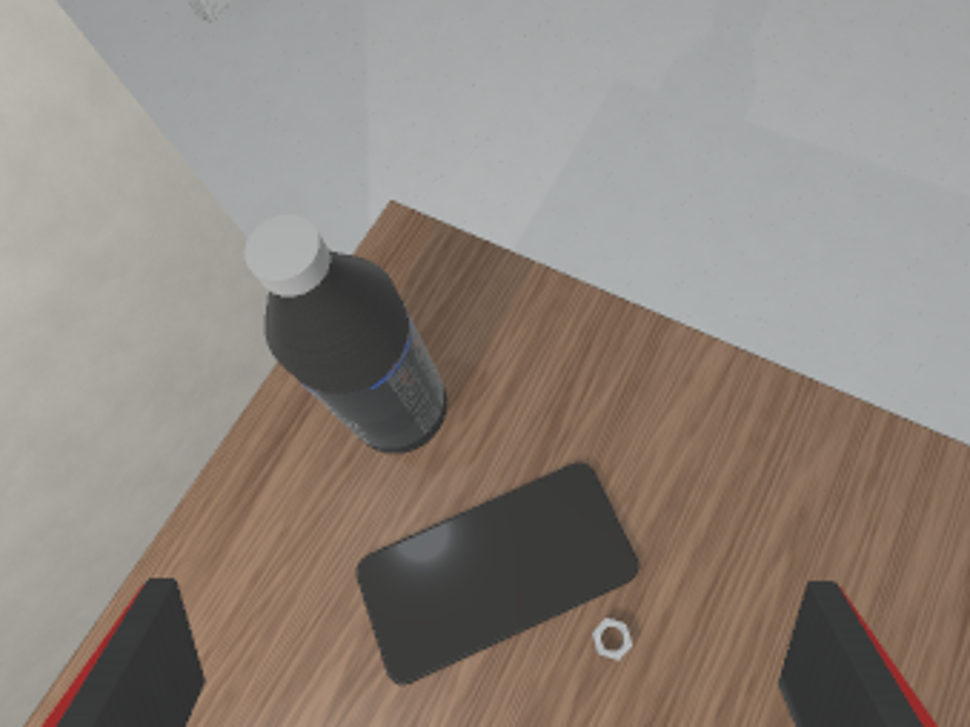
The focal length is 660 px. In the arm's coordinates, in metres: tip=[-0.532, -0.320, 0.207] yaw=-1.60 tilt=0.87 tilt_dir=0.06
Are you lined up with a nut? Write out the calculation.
Nut: at (622, 648)
Where the gripper would land, going straight down: (543, 631)
Error right in the picture ≈ 0.043 m
Error up in the picture ≈ -0.008 m
Picture right, in the arm's axes = (cos(yaw), sin(yaw)) = (cos(-1.60), sin(-1.60)) = (-0.029, -1.000)
Picture up, in the arm's axes = (-sin(yaw), cos(yaw)) = (1.000, -0.029)
Move = error right · picture right + error up · picture up = 0.043 · (-0.029, -1.000) + (-0.008) · (1.000, -0.029) = (-0.009, -0.043) m
Target = tip + move = (-0.532, -0.320) + (-0.009, -0.043) = (-0.541, -0.363) m
Distance to move = √((-0.009)² + (-0.043)²) = 0.044 m
Lined up (within 0.02 m)? 0.044 ≥ 0.02, so no
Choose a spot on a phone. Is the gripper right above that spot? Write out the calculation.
Phone: at (493, 571)
Where the gripper would land, going straight down: (543, 631)
Error right in the picture ≈ -0.028 m
Error up in the picture ≈ 0.032 m
Picture right, in the arm's axes = (cos(yaw), sin(yaw)) = (cos(-1.60), sin(-1.60)) = (-0.029, -1.000)
Picture up, in the arm's axes = (-sin(yaw), cos(yaw)) = (1.000, -0.029)
Move = error right · picture right + error up · picture up = -0.028 · (-0.029, -1.000) + 0.032 · (1.000, -0.029) = (0.033, 0.027) m
Target = tip + move = (-0.532, -0.320) + (0.033, 0.027) = (-0.499, -0.293) m
Distance to move = √(0.033² + 0.027²) = 0.043 m
Lined up (within 0.02 m)? 0.043 ≥ 0.02, so no
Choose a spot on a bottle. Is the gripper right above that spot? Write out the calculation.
Bottle: at (347, 336)
Where the gripper would land, going straight down: (543, 631)
Error right in the picture ≈ -0.079 m
Error up in the picture ≈ 0.119 m
Picture right, in the arm's axes = (cos(yaw), sin(yaw)) = (cos(-1.60), sin(-1.60)) = (-0.029, -1.000)
Picture up, in the arm's axes = (-sin(yaw), cos(yaw)) = (1.000, -0.029)
Move = error right · picture right + error up · picture up = -0.079 · (-0.029, -1.000) + 0.119 · (1.000, -0.029) = (0.121, 0.076) m
Target = tip + move = (-0.532, -0.320) + (0.121, 0.076) = (-0.411, -0.244) m
Distance to move = √(0.121² + 0.076²) = 0.143 m
Lined up (within 0.02 m)? 0.143 ≥ 0.02, so no
